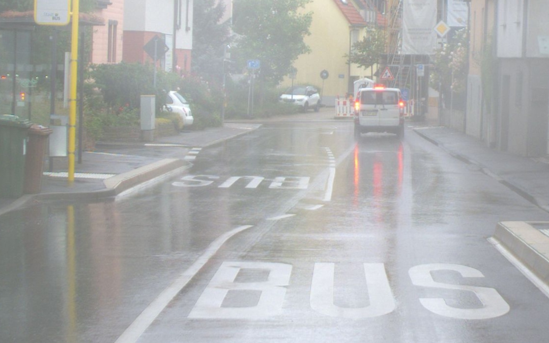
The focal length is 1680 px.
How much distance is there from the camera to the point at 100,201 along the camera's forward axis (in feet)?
78.0

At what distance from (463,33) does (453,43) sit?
641 millimetres

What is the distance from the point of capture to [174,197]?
165 feet

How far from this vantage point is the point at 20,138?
22471 mm

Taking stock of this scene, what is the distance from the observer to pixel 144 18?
64.6 m

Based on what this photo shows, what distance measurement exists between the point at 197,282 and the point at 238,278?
0.51 meters

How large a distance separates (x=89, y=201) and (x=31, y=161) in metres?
1.36

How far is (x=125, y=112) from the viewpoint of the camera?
47.7 metres

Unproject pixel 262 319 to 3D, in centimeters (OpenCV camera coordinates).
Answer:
(-8, 102, 1173)

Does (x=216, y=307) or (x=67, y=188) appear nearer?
(x=216, y=307)

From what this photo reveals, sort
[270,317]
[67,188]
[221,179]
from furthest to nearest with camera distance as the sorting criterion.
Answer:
[221,179] → [67,188] → [270,317]

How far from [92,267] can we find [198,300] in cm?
1300

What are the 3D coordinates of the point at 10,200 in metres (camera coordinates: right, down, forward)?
(-3.45, 0.38, 22.12)

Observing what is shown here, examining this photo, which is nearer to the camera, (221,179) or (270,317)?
(270,317)

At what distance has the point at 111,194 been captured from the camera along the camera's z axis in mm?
24139

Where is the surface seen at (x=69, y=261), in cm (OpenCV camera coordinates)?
(-309, 135, 2550)

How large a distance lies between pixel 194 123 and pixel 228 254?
4167cm

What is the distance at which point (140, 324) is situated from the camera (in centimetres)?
1099

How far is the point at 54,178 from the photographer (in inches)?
916

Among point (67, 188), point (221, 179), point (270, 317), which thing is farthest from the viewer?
point (221, 179)

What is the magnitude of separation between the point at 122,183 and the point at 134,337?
14.7m

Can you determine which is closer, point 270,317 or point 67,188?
point 270,317

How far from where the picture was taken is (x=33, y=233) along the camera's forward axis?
22568mm
